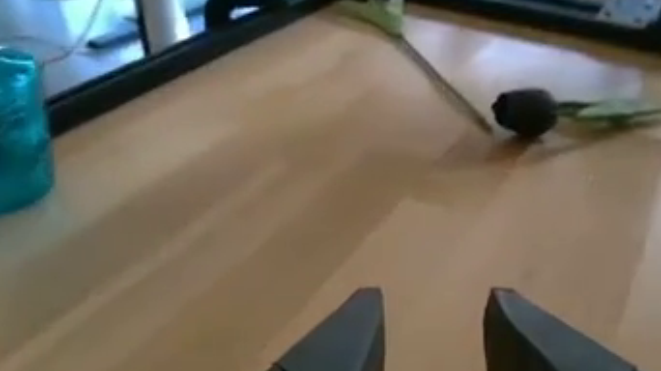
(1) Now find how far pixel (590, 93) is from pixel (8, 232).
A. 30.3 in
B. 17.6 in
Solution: B
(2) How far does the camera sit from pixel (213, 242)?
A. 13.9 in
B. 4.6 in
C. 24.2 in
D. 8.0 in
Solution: A
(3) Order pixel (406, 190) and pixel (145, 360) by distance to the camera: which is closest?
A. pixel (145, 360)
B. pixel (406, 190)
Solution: A
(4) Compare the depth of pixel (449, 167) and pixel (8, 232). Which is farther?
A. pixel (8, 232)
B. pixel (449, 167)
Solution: B
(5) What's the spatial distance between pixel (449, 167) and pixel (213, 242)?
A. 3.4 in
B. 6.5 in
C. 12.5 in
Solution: B
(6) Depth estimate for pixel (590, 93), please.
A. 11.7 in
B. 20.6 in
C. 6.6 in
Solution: B
